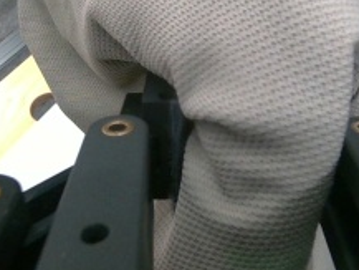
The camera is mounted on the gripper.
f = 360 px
Estimate the camera's range to the surface at [35, 75]. Answer in centimeters. No need to be exact. Tell me briefly.
Roughly 53 centimetres from the viewpoint.

What's the distance to the surface at [211, 111] from the camera position? Answer in centimeters. No need to be exact. Tell me briefly.
It's about 7 centimetres away.

Distance of the garment at [245, 77] from the lens? Answer in centimeters. No need to be exact. Tell me briefly.
Depth: 6 centimetres.

How much distance separates the camera from the surface at [239, 90]? Answer in centimeters. No need to be exact. Tell me briefly.
7 centimetres, roughly.

Could you estimate how far the surface at [50, 110] is from the camera? Answer in centimeters. No need to be exact. Tell me briefly.
About 49 centimetres.

